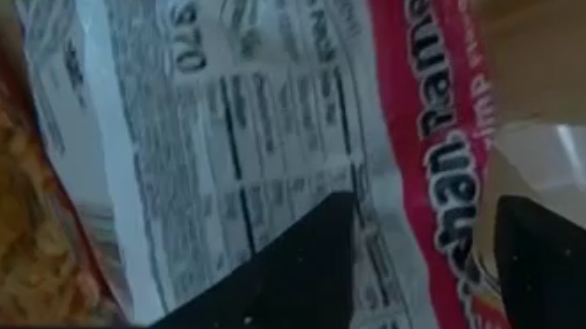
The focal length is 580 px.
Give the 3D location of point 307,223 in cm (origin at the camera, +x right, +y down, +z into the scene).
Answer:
(0.2, 0.9, 8.8)

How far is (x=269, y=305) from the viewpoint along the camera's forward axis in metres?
0.065

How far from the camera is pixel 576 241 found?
77 millimetres

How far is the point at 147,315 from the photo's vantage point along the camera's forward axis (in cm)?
12.8

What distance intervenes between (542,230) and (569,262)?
0.43 inches

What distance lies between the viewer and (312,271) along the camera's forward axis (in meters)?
0.073

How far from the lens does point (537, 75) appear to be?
132 mm

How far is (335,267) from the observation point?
83mm

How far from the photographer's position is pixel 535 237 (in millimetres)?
80

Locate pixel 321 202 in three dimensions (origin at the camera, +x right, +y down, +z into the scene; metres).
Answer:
(0.005, 0.006, 0.099)

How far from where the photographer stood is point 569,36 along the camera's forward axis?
126mm

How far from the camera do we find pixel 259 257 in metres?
0.078

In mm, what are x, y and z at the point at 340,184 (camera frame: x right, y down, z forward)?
(9, 4, 108)
